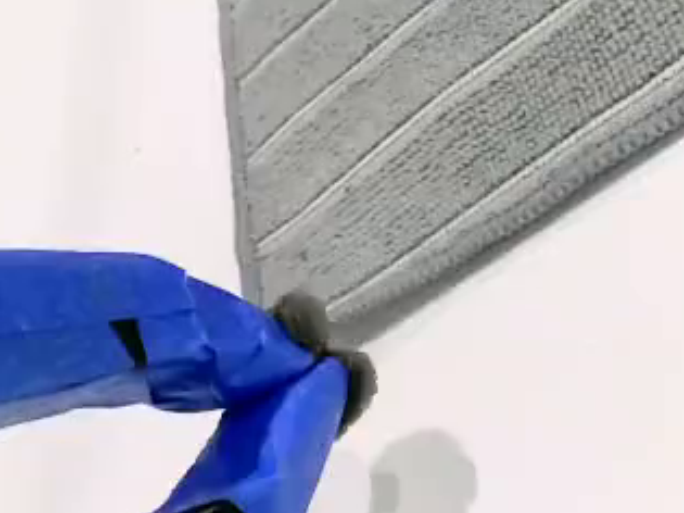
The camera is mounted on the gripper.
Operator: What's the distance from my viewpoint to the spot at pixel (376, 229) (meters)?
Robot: That's 0.184 m.
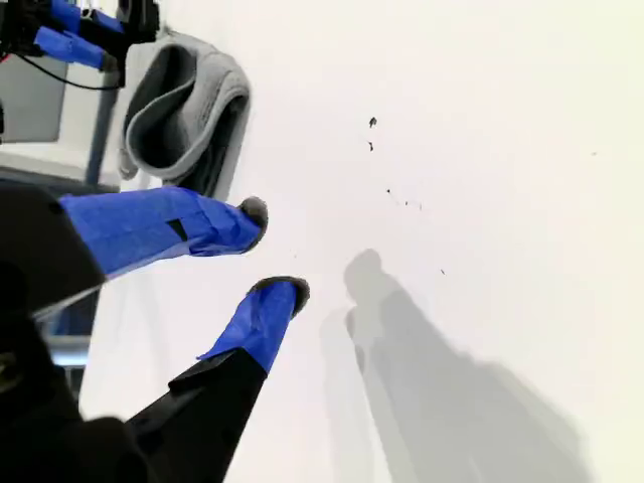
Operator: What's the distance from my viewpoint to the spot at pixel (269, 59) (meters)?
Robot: That's 0.237 m.
